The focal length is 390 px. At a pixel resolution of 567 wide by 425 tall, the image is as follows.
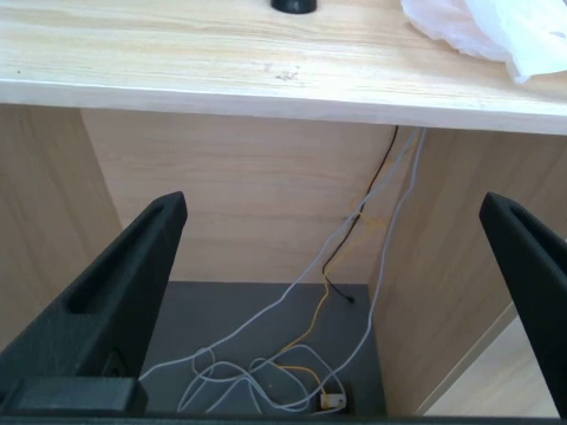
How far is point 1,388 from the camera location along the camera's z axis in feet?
0.223

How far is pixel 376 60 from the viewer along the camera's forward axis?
0.349 metres

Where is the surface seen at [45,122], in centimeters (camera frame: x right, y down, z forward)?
(-41.9, -15.9, 71.5)

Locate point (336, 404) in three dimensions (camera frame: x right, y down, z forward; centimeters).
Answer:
(13.8, 51.0, 102.2)

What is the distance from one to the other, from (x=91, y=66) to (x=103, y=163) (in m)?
0.637

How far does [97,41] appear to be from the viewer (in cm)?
36.5

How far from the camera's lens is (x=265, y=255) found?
3.805 feet

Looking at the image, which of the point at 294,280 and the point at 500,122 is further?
the point at 294,280

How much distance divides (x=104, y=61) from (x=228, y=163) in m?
0.578

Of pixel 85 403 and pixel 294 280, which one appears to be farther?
pixel 294 280

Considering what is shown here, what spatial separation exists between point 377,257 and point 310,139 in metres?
0.454

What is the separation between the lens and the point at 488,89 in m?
0.326

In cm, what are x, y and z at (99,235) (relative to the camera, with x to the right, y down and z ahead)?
(-42.6, 5.5, 93.1)

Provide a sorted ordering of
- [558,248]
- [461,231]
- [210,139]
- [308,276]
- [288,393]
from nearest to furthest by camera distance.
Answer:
1. [558,248]
2. [461,231]
3. [210,139]
4. [288,393]
5. [308,276]

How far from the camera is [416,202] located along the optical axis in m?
0.859

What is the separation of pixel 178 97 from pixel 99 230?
715 mm

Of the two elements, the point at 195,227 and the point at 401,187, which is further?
the point at 195,227

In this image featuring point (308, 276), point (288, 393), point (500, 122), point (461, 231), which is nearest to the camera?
point (500, 122)

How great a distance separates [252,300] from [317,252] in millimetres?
252

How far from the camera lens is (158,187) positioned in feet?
3.202

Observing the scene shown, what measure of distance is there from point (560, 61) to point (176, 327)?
109.2cm

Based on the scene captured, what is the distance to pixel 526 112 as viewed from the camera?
31.0 cm

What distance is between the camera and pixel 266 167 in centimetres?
92.2
